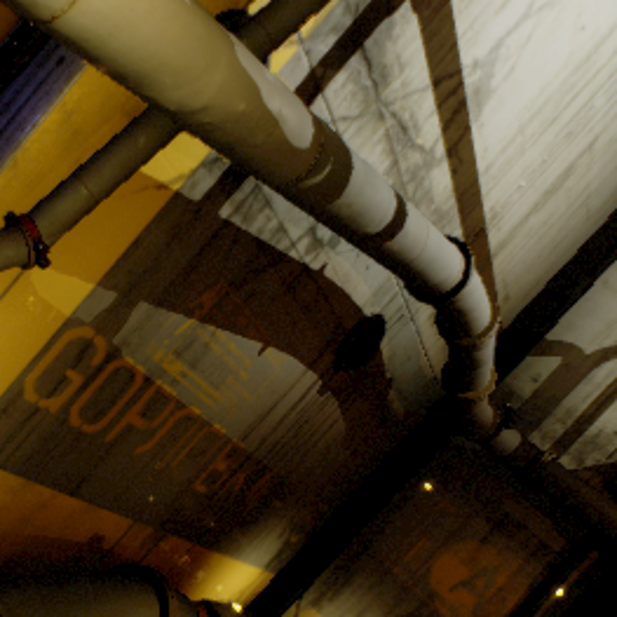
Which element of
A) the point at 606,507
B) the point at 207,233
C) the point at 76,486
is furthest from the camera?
the point at 606,507

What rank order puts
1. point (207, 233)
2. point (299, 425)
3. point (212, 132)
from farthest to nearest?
point (299, 425) > point (207, 233) > point (212, 132)

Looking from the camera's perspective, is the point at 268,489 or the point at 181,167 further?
the point at 268,489

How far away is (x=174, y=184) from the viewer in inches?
226

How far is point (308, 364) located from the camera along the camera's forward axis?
29.3ft

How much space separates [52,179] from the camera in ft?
16.0

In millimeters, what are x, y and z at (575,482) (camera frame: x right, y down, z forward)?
(3679, 2533, 11336)

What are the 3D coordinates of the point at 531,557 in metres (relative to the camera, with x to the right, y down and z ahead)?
(3.27, 3.79, 11.72)

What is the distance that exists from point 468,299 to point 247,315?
213 cm

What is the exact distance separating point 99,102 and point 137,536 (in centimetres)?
519

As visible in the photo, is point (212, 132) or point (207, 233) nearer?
point (212, 132)

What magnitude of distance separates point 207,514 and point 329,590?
13.1ft

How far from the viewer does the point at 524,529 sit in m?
11.9

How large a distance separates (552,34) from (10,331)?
639 cm

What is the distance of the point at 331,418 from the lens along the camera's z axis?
10.3 m

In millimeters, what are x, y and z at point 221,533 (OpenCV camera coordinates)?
(-1171, 3056, 9833)

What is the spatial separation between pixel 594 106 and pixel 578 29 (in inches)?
66.6

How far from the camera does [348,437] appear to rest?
1109 cm

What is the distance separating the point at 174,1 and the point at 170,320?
3450mm

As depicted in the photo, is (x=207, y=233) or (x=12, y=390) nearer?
(x=12, y=390)

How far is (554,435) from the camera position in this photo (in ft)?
40.8

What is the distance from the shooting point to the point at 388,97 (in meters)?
7.21

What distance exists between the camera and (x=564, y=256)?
43.2 feet
